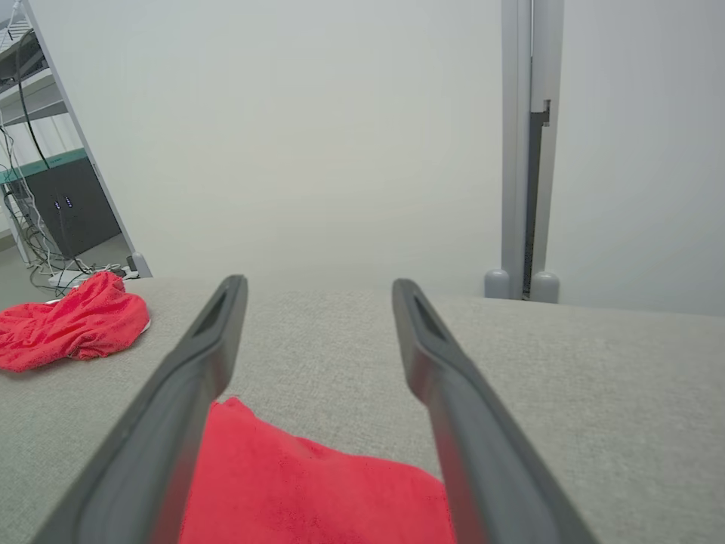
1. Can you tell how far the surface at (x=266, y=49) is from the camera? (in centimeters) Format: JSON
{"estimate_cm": 59.1}
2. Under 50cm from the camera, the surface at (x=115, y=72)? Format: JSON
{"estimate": false}
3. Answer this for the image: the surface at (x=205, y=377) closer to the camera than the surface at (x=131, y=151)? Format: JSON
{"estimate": true}
